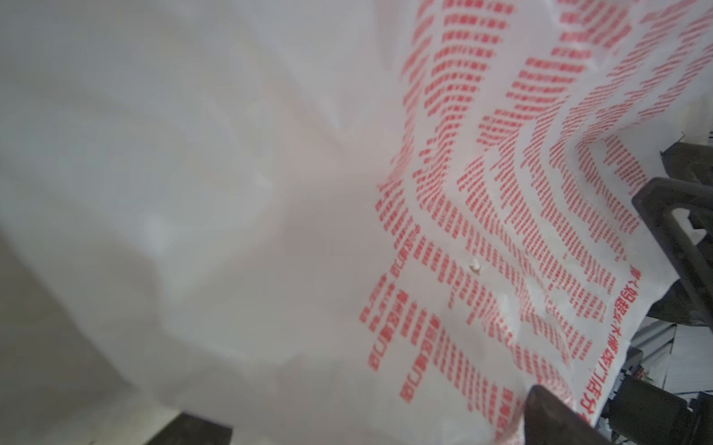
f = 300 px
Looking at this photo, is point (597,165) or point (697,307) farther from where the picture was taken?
point (597,165)
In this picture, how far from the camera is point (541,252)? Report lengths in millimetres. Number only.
175
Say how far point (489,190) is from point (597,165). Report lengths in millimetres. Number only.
91
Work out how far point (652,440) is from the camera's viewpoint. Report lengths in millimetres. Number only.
282
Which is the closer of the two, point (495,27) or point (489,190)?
point (495,27)
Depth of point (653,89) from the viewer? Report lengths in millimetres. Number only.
152
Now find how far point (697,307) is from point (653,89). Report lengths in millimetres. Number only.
104
